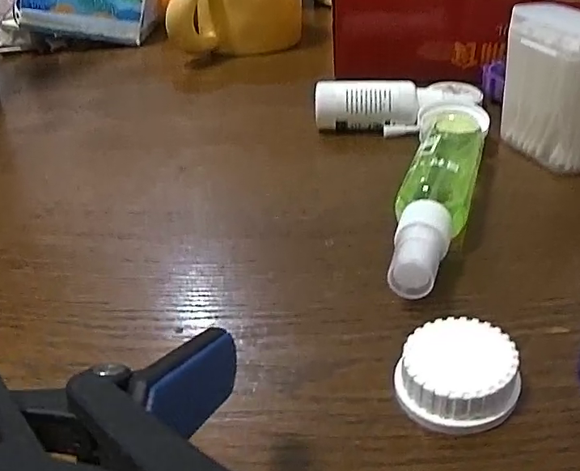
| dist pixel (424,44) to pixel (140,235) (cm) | 24.8 |
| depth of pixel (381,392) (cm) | 19.3 |
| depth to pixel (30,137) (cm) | 38.4 |
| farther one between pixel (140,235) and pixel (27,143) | pixel (27,143) |
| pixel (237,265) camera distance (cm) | 25.6 |
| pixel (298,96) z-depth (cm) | 41.6 |
